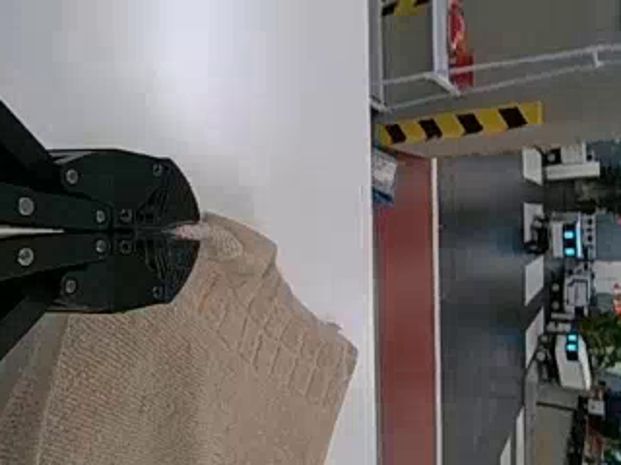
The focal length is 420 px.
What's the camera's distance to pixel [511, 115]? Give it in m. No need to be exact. 1.8
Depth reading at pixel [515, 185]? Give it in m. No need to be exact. 5.2
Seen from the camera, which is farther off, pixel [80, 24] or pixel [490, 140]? pixel [490, 140]
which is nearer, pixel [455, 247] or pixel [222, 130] pixel [222, 130]
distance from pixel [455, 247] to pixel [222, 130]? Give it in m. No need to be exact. 3.3
